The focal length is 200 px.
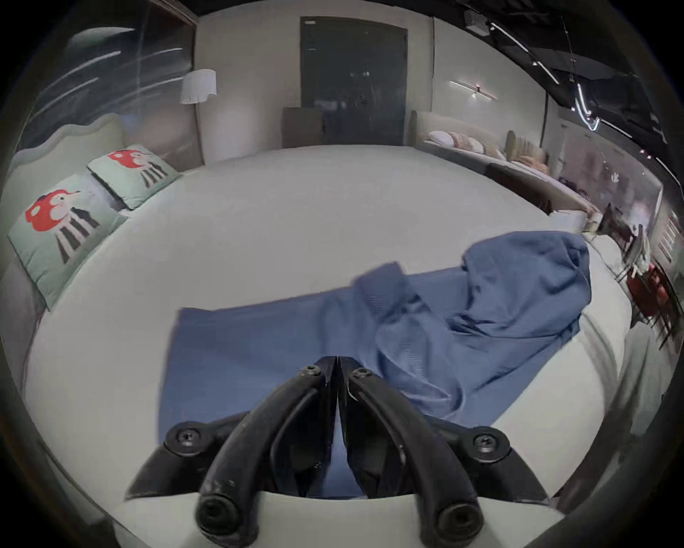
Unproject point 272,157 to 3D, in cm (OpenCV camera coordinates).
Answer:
(-32.7, -54.4, 81.2)

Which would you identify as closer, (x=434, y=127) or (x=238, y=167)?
(x=238, y=167)

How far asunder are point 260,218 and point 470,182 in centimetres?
65.9

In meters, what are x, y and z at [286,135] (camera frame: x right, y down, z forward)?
(-0.502, -1.248, 1.513)

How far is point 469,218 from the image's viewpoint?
32.6cm

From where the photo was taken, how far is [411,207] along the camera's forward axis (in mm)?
341

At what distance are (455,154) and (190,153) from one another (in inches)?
117.37

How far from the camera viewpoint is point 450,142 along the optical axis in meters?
2.03

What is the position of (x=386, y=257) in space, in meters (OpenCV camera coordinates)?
(0.051, -0.019, 0.231)

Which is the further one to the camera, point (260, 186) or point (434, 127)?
point (434, 127)

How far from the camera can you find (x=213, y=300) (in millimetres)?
179

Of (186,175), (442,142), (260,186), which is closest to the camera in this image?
(260,186)

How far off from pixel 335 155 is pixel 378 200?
21.40 inches

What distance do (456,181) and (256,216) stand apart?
586 mm

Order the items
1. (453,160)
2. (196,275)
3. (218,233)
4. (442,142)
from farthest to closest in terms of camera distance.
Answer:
(442,142) → (453,160) → (218,233) → (196,275)

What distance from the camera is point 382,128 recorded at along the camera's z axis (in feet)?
7.71

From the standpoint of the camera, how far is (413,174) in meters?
0.55

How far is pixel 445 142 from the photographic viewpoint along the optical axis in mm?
2044

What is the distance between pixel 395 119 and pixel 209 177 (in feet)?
9.08

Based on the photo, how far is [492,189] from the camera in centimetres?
52.7

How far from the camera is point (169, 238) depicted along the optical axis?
280 mm

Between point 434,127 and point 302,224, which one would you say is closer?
point 302,224

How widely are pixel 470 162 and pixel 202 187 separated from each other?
219.2cm
